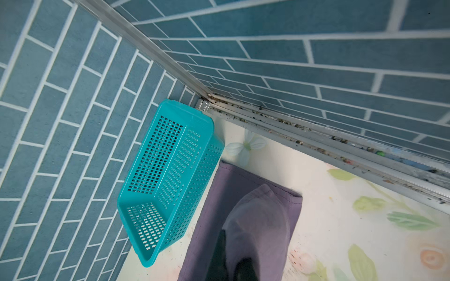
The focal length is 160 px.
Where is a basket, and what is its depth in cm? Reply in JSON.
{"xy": [180, 150], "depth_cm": 55.1}
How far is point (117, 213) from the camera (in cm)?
52.4
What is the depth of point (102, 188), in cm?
46.1
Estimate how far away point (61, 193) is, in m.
0.40
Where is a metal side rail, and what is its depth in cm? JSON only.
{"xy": [414, 175], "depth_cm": 26.5}
